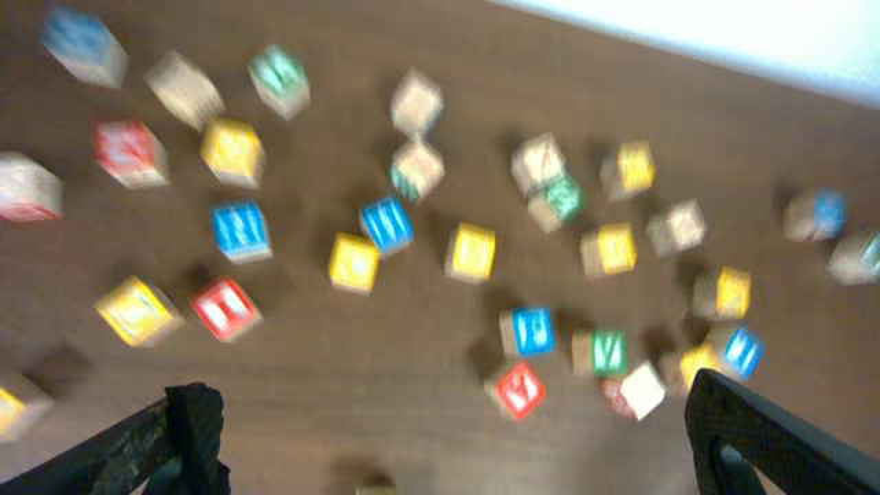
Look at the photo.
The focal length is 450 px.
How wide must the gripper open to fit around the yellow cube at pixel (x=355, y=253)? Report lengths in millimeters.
It's about 32 mm across.
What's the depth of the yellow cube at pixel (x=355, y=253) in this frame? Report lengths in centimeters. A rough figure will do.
The camera is 33 cm from the yellow cube at pixel (x=355, y=253).
